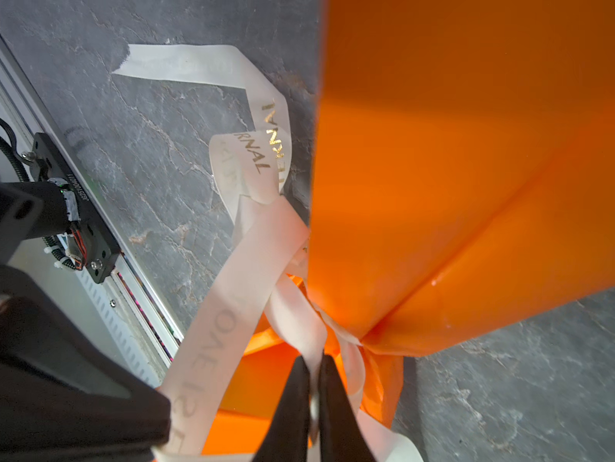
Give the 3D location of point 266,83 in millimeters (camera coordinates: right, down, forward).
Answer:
(-28, -97, 178)

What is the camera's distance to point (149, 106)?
242 millimetres

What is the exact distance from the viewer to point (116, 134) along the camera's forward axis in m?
0.275

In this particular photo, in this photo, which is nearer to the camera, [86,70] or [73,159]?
[86,70]

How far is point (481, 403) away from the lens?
0.152m

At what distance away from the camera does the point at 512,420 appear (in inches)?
5.72

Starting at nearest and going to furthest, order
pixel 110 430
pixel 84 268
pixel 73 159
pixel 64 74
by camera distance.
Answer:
pixel 110 430
pixel 64 74
pixel 73 159
pixel 84 268

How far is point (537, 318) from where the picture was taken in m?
0.130

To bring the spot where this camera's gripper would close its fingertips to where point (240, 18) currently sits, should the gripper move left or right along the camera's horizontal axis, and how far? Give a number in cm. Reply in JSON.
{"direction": "left", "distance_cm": 4.8}

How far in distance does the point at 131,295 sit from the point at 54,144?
0.217 metres

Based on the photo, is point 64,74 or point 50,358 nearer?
point 50,358

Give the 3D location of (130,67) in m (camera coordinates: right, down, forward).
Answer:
(-0.169, -0.146, 0.245)

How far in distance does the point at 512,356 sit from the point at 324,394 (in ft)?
0.414

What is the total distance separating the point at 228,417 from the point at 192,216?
0.524 ft

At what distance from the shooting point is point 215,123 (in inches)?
8.16

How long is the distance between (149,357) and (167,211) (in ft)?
0.592

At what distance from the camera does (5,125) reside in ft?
1.079

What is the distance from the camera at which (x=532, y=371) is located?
0.447 feet

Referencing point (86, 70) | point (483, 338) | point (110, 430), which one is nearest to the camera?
point (110, 430)

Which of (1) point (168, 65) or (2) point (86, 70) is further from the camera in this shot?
(2) point (86, 70)

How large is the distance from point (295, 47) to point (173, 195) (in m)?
0.166

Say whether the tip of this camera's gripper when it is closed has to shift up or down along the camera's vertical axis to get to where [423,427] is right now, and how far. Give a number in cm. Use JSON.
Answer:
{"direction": "down", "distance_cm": 7.2}

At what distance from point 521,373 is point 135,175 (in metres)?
0.347

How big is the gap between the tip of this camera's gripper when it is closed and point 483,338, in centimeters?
10.9

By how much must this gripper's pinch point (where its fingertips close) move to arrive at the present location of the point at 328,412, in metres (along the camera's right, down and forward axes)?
(0.004, -0.004, -0.029)

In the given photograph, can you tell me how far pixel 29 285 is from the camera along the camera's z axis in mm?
99

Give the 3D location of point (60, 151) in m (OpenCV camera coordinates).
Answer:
(-0.321, -0.097, 0.341)
